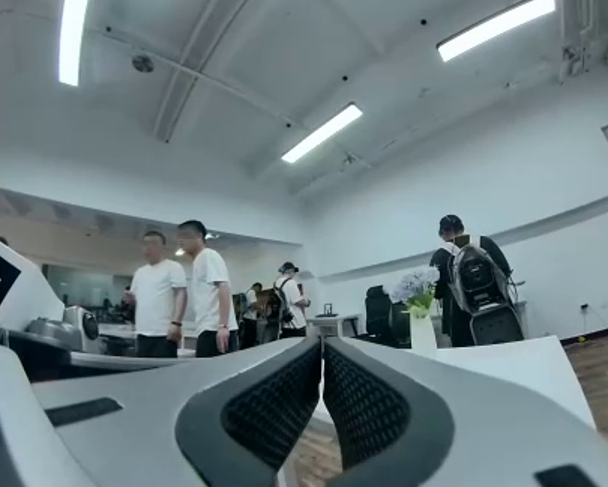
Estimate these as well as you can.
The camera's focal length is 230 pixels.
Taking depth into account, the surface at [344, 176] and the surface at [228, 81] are 2.44 metres apart.
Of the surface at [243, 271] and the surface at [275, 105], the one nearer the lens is the surface at [275, 105].
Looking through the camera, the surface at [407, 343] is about 2.36 metres away.
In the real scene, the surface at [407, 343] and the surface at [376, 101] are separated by 2.99 metres, point to point.
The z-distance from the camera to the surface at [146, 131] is 2.76 metres.
